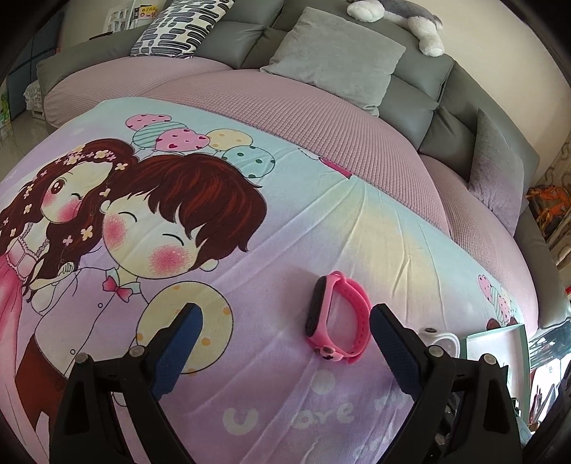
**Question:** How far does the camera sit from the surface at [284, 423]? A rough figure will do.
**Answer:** 10 centimeters

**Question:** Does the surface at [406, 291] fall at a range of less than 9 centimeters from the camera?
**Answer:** no

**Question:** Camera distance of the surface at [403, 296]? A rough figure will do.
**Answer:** 19 centimeters

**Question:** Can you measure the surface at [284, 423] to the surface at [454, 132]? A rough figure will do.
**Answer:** 101 centimeters

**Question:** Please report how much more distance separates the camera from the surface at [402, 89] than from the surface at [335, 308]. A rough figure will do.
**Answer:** 43 centimeters

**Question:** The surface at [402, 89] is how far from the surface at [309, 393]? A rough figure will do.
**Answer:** 94 centimeters

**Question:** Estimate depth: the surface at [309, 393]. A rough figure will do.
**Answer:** 12 centimeters

